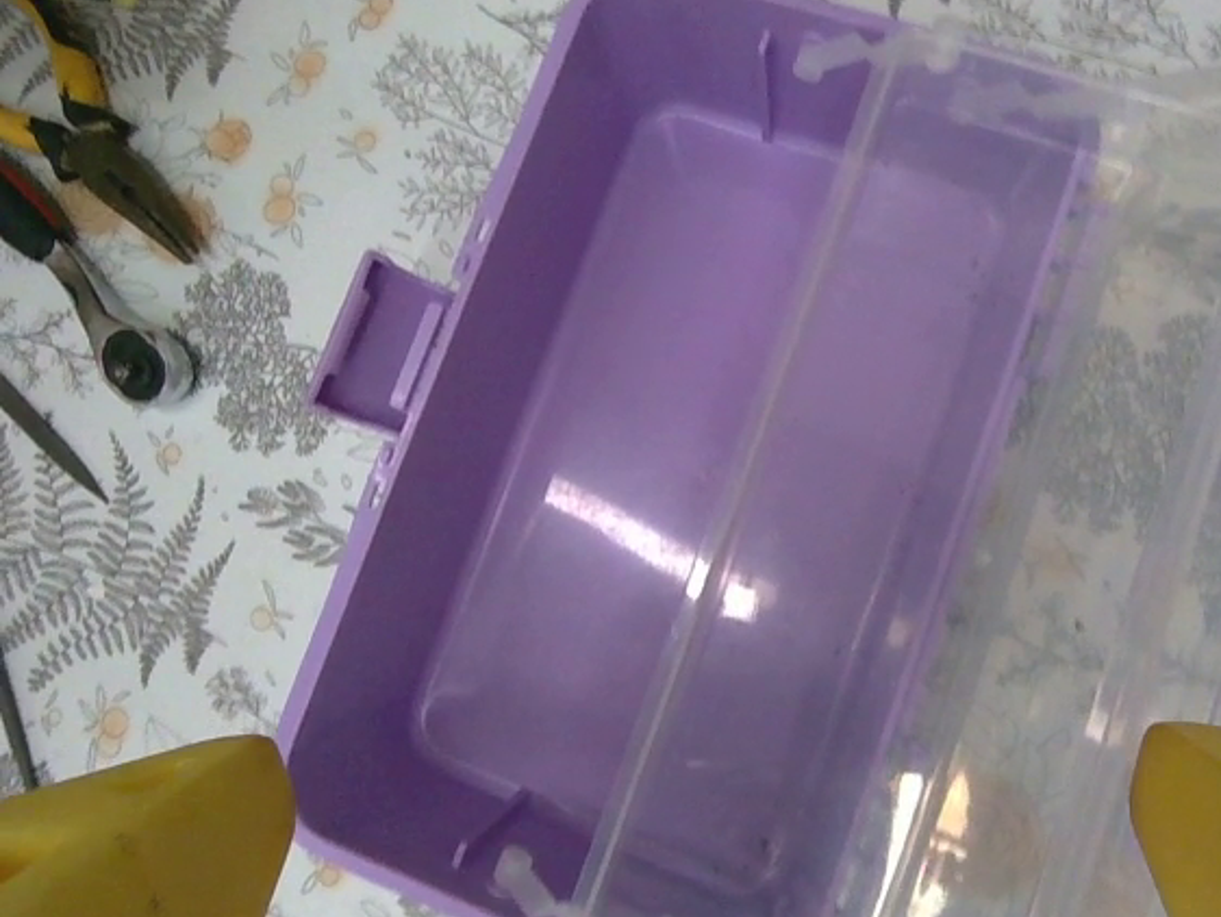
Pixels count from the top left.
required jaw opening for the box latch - 3 centimeters
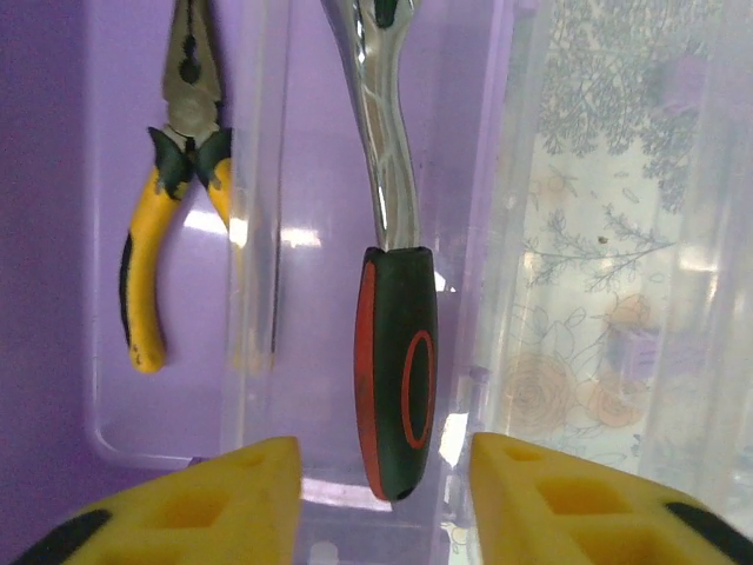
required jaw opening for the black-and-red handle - 2 centimeters
